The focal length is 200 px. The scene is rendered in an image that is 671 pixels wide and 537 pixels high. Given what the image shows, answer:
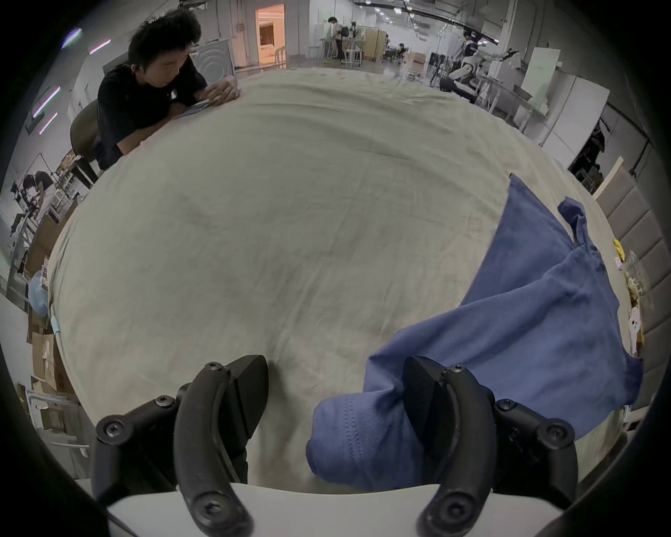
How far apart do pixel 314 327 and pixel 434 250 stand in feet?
0.34

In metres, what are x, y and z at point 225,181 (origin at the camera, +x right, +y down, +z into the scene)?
(-0.111, -0.088, 0.168)

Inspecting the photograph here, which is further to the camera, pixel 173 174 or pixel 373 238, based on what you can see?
pixel 173 174

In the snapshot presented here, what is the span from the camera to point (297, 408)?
0.09m

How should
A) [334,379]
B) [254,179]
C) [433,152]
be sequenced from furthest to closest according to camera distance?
[433,152]
[254,179]
[334,379]

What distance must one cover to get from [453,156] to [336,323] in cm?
26.3

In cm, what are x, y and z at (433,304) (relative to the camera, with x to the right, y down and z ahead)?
(6.5, 2.3, 12.0)

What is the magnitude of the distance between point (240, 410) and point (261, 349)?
1.53 inches

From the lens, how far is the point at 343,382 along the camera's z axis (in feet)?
0.32

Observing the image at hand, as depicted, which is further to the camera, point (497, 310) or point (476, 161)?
point (476, 161)

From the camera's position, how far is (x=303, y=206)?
15.3 cm

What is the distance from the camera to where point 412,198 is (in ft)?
0.54

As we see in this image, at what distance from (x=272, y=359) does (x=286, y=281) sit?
4.9 cm

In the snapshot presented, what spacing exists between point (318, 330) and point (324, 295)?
0.02 metres

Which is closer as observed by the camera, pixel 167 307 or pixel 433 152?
pixel 167 307

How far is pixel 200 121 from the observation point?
269 millimetres

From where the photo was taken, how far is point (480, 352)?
0.416 feet

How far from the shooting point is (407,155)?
0.20 meters

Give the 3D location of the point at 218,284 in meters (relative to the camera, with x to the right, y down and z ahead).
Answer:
(-0.080, 0.010, 0.121)

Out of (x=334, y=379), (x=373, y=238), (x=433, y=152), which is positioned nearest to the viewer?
(x=334, y=379)

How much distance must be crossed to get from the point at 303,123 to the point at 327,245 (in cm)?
20.9

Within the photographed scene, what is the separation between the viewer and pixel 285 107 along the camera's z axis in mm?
264

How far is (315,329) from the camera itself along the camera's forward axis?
0.366 ft
